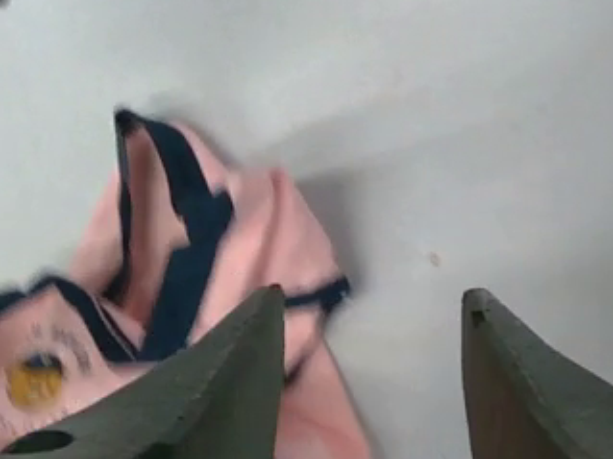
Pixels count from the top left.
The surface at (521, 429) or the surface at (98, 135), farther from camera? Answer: The surface at (98, 135) lies farther out.
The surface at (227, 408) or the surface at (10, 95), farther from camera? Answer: The surface at (10, 95) lies farther out.
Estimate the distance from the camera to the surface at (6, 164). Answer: About 33.0 centimetres.
